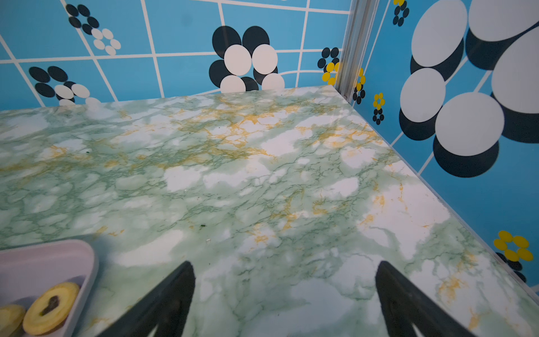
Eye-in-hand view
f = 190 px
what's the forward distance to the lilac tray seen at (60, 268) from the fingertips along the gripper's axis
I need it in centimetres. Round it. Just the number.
4
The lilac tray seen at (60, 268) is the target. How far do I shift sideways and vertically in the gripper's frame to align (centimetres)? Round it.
19 left / 6 down
